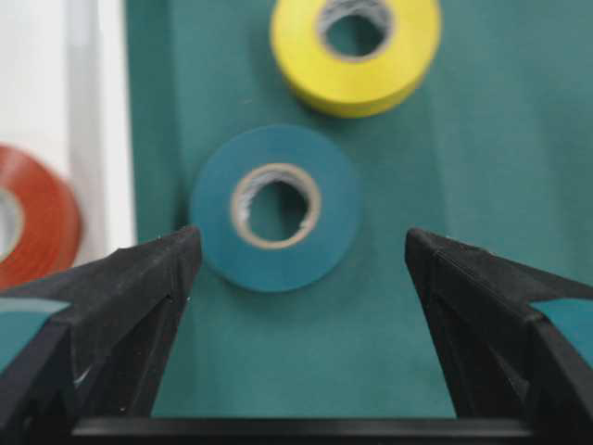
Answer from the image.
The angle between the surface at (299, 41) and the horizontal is 2 deg.
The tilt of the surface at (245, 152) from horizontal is 1 deg.
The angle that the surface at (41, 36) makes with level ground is 0 deg.
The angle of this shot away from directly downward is 13 deg.
